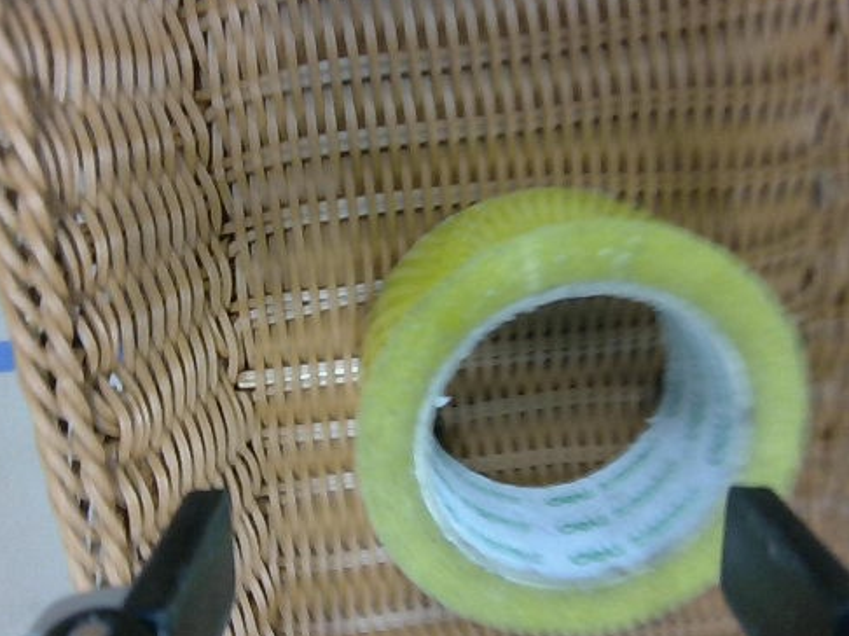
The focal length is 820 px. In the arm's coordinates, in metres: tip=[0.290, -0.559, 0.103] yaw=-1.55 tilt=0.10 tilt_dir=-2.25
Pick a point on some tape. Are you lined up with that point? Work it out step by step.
Tape: pixel (610, 547)
Going straight down, the gripper lands at: (441, 360)
Offset right in the picture: about 0.042 m
Offset up in the picture: about -0.042 m
Picture right, in the arm's axes = (cos(yaw), sin(yaw)) = (cos(-1.55), sin(-1.55)) = (0.021, -1.000)
Picture up, in the arm's axes = (-sin(yaw), cos(yaw)) = (1.000, 0.021)
Move = offset right * picture right + offset up * picture up = 0.042 * (0.021, -1.000) + (-0.042) * (1.000, 0.021) = (-0.041, -0.043) m
Goal = tip + move = (0.290, -0.559) + (-0.041, -0.043) = (0.249, -0.602) m
Length of the move = sqrt((-0.041)^2 + (-0.043)^2) = 0.059 m
Lined up (within 0.02 m)? 0.059 >= 0.02, so no
